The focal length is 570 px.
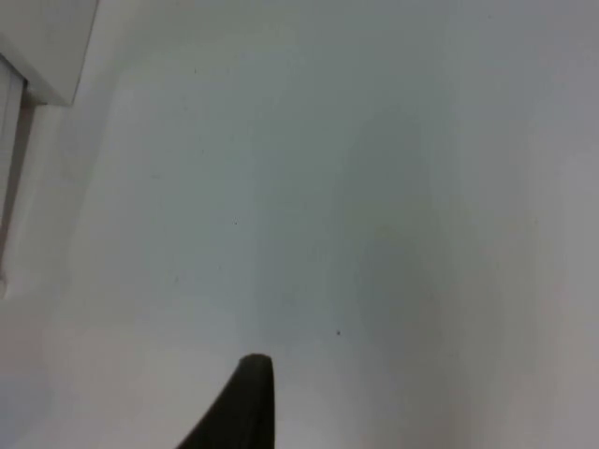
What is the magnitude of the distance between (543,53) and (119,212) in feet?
1.043

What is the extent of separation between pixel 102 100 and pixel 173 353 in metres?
0.195

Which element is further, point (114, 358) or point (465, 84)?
point (465, 84)

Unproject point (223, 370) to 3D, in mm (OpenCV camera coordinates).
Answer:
(-48, 82, 361)

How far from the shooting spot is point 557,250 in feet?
1.203

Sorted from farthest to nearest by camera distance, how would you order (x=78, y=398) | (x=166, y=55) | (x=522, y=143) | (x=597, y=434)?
(x=166, y=55) > (x=522, y=143) > (x=78, y=398) > (x=597, y=434)

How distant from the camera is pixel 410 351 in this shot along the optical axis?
0.356 m

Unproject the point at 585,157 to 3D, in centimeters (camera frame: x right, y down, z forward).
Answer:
(19.0, -5.5, 38.3)

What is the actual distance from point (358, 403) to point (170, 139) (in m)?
0.223

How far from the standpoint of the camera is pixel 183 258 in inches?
15.11

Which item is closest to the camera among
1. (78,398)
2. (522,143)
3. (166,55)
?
(78,398)

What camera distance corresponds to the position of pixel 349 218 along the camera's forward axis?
0.383 meters

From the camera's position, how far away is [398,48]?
1.367ft

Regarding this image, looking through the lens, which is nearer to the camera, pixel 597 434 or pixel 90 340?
pixel 597 434

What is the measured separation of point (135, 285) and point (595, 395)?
29.4cm

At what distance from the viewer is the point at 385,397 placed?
349 mm

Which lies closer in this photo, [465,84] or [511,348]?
[511,348]

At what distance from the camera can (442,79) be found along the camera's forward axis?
16.03 inches

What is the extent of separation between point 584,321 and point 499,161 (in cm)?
11.6

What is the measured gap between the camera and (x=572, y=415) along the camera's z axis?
0.339 metres

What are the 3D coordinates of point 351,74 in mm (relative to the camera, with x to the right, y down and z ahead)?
(38, -121, 414)

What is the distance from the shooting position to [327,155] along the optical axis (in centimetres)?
39.7

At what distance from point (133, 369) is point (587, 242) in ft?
0.984
